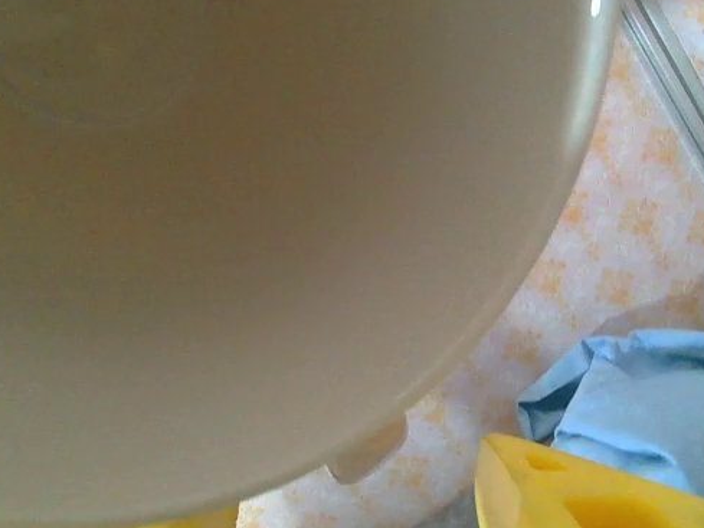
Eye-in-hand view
Operator: Give the depth of the surface at (644, 134) relative to the camera.
Robot: About 70.1 cm
Operator: Is it more than 3.3 cm from the camera to the surface at (269, 390)?
Robot: Yes
Operator: the surface at (507, 380) or the surface at (356, 337) nearer to camera
Robot: The surface at (356, 337)
Operator: Need depth of the surface at (624, 84) from the camera.
Robot: About 69.3 cm
Operator: depth of the surface at (647, 39)
Robot: About 67.1 cm
